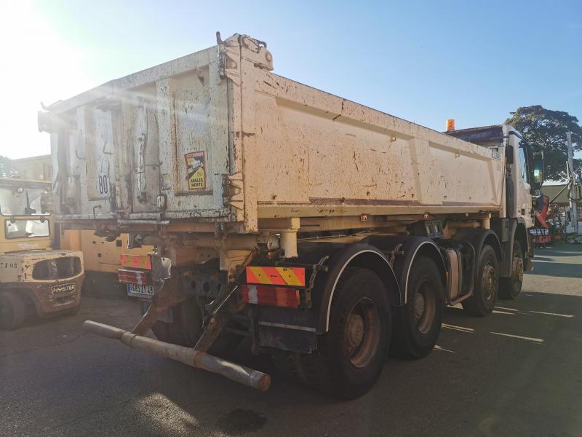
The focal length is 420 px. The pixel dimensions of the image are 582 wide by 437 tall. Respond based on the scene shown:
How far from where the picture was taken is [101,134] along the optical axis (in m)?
4.04

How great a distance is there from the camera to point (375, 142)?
4.34 meters

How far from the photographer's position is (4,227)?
6980 mm

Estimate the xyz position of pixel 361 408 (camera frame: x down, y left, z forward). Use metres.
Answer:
(1.58, -0.59, 3.48)

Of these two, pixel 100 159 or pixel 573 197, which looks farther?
pixel 573 197

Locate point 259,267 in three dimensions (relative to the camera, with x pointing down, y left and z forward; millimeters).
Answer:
(387, 249, 3312)

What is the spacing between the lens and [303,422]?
3.27m

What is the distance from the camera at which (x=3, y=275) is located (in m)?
6.41

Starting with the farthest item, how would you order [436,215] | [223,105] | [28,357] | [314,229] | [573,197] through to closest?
[573,197] > [436,215] > [28,357] > [314,229] > [223,105]

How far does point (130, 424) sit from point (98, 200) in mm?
2090

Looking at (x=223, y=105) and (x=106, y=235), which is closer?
(x=223, y=105)

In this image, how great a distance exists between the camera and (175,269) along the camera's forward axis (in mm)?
3869

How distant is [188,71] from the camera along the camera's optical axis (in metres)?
3.22

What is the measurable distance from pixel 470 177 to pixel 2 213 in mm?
7567

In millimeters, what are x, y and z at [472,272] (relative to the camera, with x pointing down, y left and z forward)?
(818, -2741, 6352)

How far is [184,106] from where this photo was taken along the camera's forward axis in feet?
10.8

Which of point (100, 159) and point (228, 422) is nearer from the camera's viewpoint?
point (228, 422)

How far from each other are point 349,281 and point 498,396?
5.58 feet

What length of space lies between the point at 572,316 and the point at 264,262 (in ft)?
18.8

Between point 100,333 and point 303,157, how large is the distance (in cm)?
250

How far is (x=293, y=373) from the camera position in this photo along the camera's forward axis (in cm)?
351

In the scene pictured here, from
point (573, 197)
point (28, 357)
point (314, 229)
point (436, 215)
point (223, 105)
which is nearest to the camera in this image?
point (223, 105)

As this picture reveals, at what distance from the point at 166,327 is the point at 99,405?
1016 millimetres
